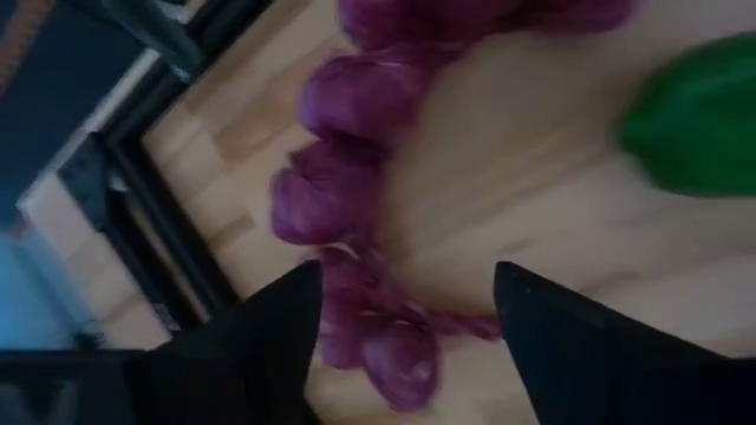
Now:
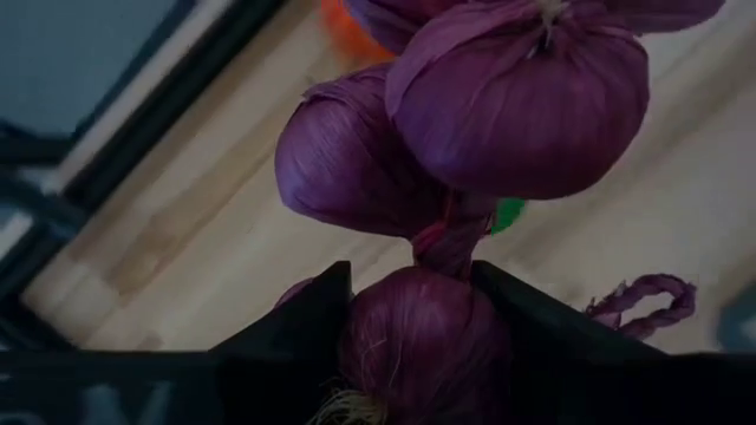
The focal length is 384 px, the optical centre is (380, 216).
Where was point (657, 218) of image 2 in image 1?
out of view
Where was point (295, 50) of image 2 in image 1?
out of view
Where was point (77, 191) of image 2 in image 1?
[198, 28]
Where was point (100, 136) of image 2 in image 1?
out of view
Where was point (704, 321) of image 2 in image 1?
out of view
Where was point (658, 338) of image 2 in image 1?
out of view
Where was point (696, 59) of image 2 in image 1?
out of view
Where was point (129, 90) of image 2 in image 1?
out of view
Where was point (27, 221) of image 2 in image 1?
[153, 55]
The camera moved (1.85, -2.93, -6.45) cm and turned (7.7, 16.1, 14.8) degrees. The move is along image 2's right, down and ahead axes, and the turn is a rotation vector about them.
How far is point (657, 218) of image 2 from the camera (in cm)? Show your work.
Same point in image 1: out of view, so can't triangulate
Depth by eye ≈ 29.2 cm
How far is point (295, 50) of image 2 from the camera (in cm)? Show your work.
Same point in image 1: out of view, so can't triangulate
Depth by eye ≈ 26.9 cm
